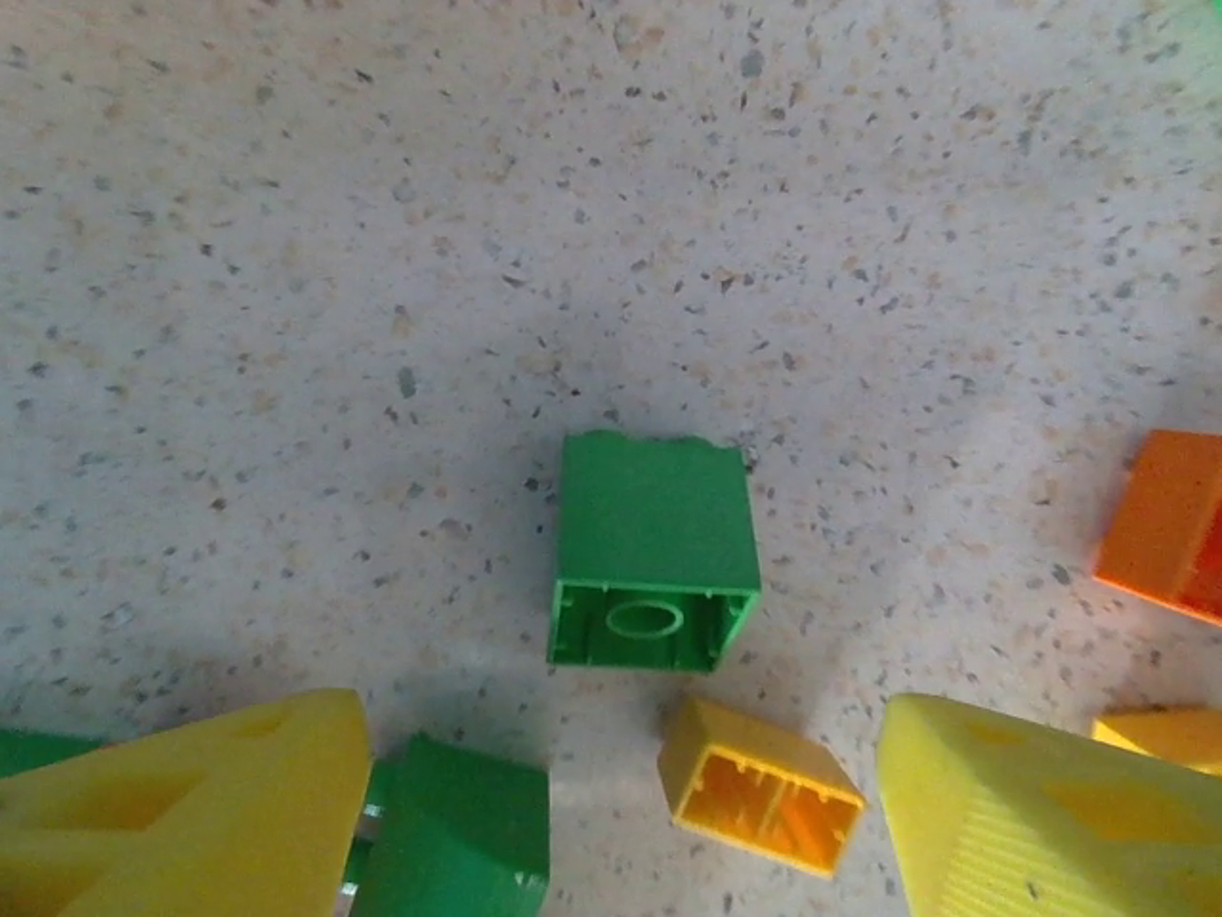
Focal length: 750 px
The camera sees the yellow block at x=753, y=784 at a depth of 129 millimetres.
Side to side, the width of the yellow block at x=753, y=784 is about 24 millimetres.
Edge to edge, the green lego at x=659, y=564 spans 31 millimetres.
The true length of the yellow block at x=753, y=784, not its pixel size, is 36 millimetres.
